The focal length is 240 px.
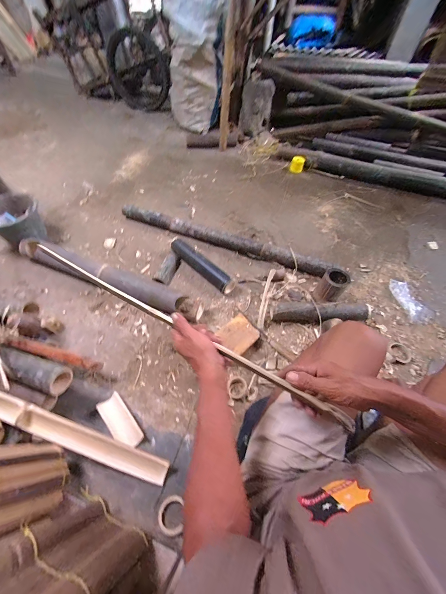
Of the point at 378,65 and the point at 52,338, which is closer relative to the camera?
the point at 52,338

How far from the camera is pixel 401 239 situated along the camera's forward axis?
1255 millimetres

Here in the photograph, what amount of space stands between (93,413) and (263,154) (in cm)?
190.7

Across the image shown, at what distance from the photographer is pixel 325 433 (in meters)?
0.422

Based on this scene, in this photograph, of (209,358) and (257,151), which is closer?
(209,358)

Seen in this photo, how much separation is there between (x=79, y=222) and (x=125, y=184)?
36.5 centimetres

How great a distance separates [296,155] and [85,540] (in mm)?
1937

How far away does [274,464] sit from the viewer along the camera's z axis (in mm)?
418

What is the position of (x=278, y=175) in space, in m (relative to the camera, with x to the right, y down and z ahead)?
(0.370, -0.807, 1.593)

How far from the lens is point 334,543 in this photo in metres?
0.154

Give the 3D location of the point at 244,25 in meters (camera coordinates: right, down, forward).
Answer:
(0.164, -2.047, 1.806)

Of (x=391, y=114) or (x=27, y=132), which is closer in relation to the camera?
(x=391, y=114)

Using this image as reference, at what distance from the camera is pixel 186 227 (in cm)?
117.1

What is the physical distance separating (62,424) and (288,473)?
55.4 centimetres

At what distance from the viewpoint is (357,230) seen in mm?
1298

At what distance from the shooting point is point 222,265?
1.042 metres

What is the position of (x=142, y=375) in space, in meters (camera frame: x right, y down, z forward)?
(-0.269, 0.262, 0.801)

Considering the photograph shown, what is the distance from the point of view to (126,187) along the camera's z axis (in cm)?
141.3

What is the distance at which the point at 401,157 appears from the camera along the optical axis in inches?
63.78

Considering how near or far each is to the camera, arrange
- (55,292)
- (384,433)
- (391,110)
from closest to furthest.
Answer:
(384,433)
(55,292)
(391,110)

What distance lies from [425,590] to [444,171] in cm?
209.6

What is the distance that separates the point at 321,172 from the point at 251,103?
798mm

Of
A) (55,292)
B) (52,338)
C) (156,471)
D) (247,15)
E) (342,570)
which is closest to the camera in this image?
(342,570)
